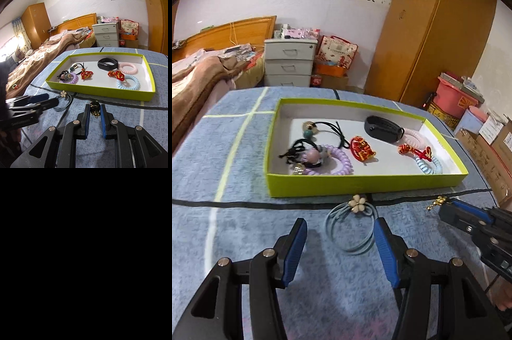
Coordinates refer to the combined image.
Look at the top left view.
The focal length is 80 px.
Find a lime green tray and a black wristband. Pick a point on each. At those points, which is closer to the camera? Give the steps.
Lime green tray: pixel (101, 91), depth ≈ 15.4 cm
Black wristband: pixel (107, 64), depth ≈ 21.2 cm
Comparison: 15.4 < 21.2
Closer: lime green tray
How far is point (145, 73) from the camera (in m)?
0.186
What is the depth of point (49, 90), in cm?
21.8
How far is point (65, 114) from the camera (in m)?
0.158
